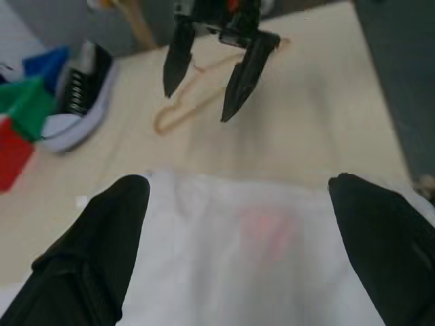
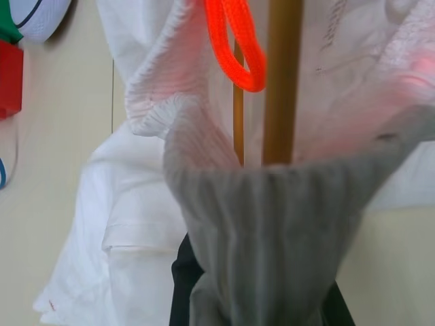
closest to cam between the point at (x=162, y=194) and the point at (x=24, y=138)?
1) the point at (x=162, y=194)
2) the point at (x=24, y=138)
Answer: 1
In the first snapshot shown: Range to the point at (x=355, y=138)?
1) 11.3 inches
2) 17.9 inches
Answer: 1
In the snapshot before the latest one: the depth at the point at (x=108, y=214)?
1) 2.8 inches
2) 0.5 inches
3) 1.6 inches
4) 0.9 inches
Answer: 1
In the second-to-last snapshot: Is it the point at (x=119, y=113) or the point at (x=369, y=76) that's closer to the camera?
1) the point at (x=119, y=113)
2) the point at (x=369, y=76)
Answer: 2
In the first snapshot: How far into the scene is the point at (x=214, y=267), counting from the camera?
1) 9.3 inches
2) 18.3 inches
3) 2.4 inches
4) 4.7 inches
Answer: 1
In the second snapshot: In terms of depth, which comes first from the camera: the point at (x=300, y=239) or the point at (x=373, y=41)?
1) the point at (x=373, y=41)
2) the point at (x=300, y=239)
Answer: 2
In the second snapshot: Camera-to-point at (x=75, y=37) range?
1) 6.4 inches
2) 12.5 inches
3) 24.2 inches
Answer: 2
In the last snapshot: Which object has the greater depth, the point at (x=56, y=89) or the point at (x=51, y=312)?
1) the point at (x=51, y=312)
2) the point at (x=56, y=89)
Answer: 2
